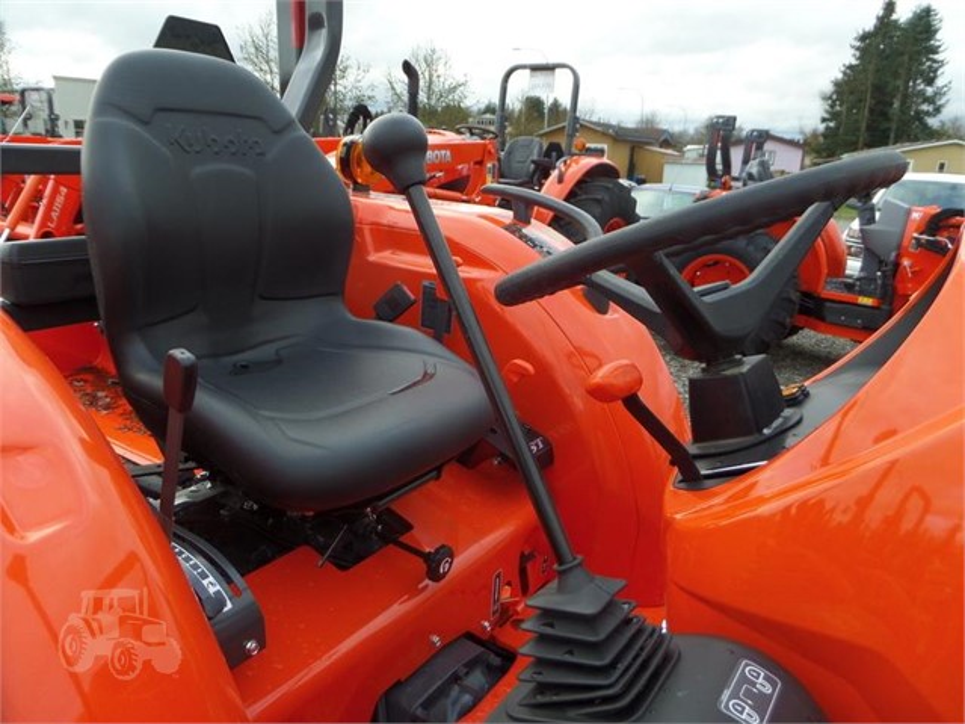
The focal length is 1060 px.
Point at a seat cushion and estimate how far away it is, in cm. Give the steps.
Position in the image: (328, 413)
Edge pixels: (147, 422), (488, 404)
Size in the image = √((488 − 147)² + (422 − 404)²) = 341 px
Actual size ≈ 40.5 cm
Distance = focal length × actual size ÷ size in the image = 1060 × 40.5 ÷ 341 = 125.9 cm
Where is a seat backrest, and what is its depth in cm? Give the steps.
Position in the image: (206, 207)
Edge pixels: (148, 50), (251, 343)
Size in the image = √((251 − 148)² + (343 − 50)²) = 311 px
Actual size ≈ 41.3 cm
Distance = focal length × actual size ÷ size in the image = 1060 × 41.3 ÷ 311 = 140.8 cm
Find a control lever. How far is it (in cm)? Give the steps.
Position in the image: (175, 423)
Edge pixels: (168, 538), (181, 348)
Size in the image = √((181 − 168)² + (538 − 348)²) = 190 px
Actual size ≈ 16.7 cm
Distance = focal length × actual size ÷ size in the image = 1060 × 16.7 ÷ 190 = 93.2 cm
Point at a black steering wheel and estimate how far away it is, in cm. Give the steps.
Position in the image: (710, 227)
Edge pixels: (502, 303), (906, 167)
Size in the image = √((906 − 502)² + (303 − 167)²) = 426 px
Actual size ≈ 36.3 cm
Distance = focal length × actual size ÷ size in the image = 1060 × 36.3 ÷ 426 = 90.3 cm
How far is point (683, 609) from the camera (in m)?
0.949
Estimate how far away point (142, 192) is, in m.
1.310
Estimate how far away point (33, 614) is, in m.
0.856
